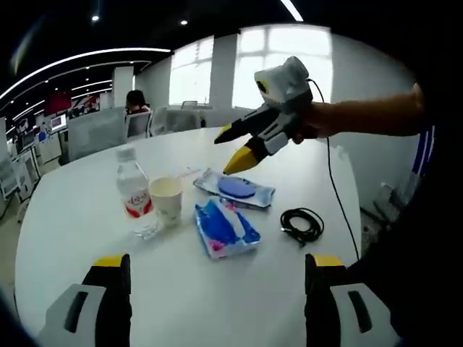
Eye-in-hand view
From the image, the width of the blue tissue pack at (x=227, y=235) is estimated at ten centimetres.
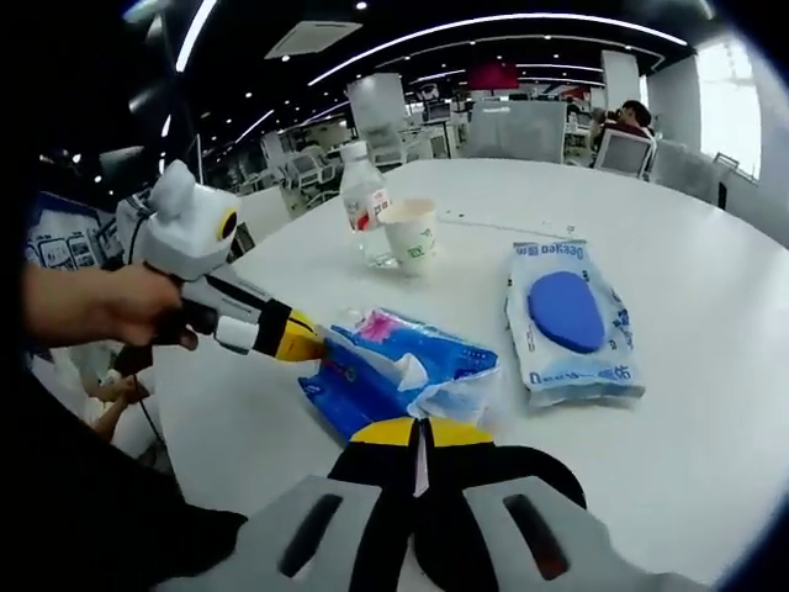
From the image, the width of the paper cup at (x=409, y=218) is estimated at six centimetres.
